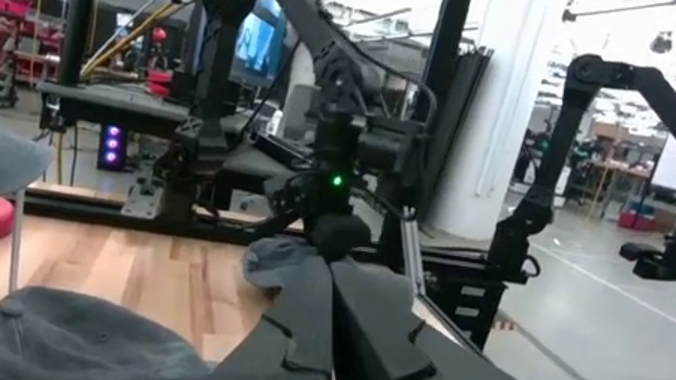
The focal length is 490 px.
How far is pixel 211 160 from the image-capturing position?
72.7 centimetres

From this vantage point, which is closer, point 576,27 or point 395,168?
point 395,168

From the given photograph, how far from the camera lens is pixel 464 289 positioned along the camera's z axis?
944 mm

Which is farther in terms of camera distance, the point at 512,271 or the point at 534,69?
the point at 534,69

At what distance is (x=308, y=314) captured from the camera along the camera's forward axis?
0.252 ft

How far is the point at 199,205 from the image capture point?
804 millimetres

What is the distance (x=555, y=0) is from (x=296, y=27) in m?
4.105

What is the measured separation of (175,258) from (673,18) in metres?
4.987

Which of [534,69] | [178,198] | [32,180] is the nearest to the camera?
[32,180]

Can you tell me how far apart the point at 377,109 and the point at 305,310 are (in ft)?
1.741

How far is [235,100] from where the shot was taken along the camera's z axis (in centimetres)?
130.6

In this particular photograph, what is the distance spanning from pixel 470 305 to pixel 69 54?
3.350ft

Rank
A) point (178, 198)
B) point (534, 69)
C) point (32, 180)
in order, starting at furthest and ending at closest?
point (534, 69)
point (178, 198)
point (32, 180)

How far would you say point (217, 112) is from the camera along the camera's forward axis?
2.349ft

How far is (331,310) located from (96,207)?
0.763m

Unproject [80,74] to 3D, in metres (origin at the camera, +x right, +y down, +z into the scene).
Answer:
(-0.614, -0.276, 1.095)

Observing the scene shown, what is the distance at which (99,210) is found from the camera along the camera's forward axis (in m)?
0.721

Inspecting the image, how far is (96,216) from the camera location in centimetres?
71.0

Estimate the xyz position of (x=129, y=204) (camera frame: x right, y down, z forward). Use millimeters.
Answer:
(-340, 23, 757)

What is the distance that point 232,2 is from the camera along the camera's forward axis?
2.205 ft

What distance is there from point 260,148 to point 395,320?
4.211ft

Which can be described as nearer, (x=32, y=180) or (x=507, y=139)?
(x=32, y=180)

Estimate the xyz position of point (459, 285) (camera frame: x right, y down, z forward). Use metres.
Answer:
(0.227, 0.180, 0.939)
